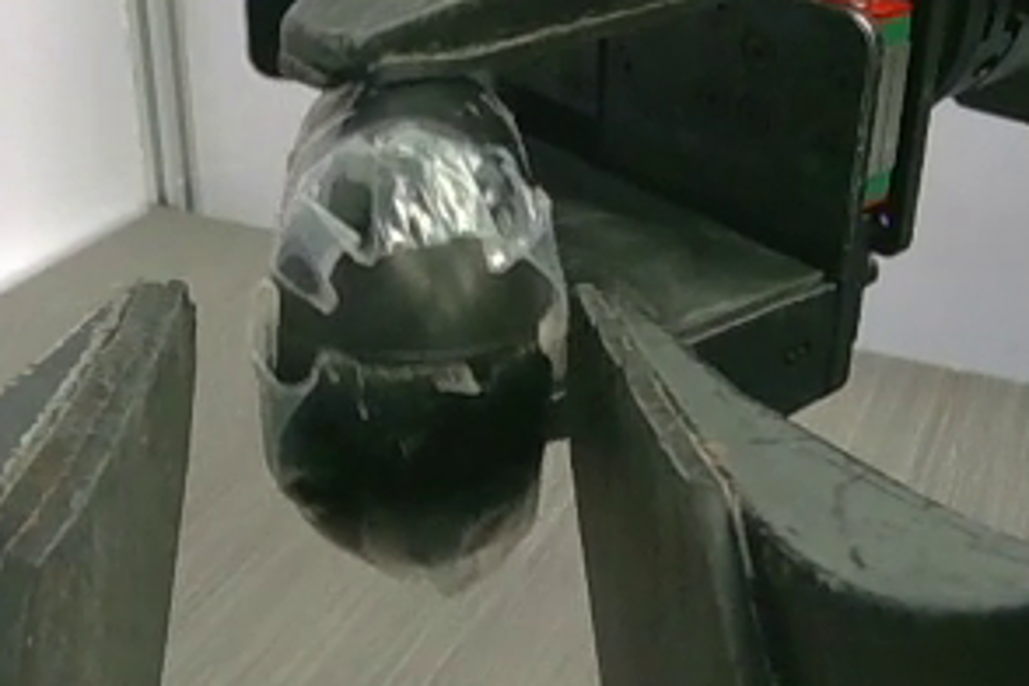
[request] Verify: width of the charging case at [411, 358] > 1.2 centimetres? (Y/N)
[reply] Y.
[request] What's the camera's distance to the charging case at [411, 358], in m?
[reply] 0.108 metres.
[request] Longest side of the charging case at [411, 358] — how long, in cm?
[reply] 4.4 centimetres.
